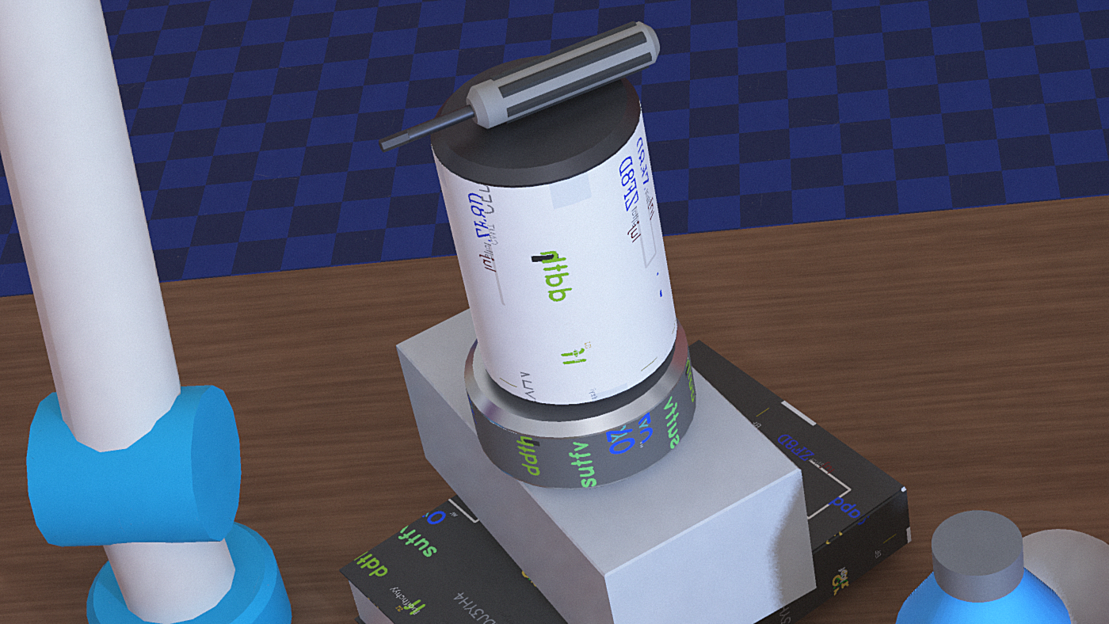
the can at (560, 244) distance from viewpoint: 843 mm
camera range to the point at (380, 81): 2583 mm
Distance (the screwdriver at (546, 81), the point at (973, 77)): 1646 mm
the screwdriver at (546, 81) distance from viewpoint: 841 mm
the point at (1047, 256) depth from viewpoint: 1134 mm
proximity winner the point at (973, 77) vs the point at (697, 351): The point at (697, 351)
